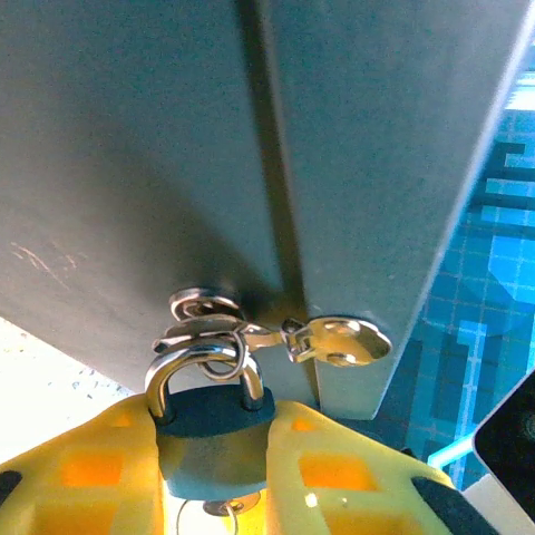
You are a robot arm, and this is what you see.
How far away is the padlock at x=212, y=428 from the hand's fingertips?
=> Around 1.7 cm to the padlock at x=212, y=428.
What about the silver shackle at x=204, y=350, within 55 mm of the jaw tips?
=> Yes.
